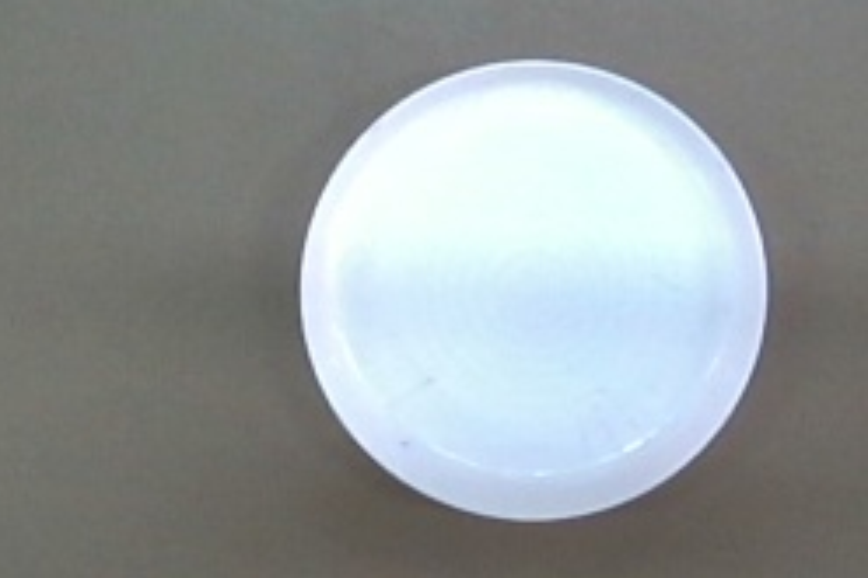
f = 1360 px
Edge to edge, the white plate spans 7 in.
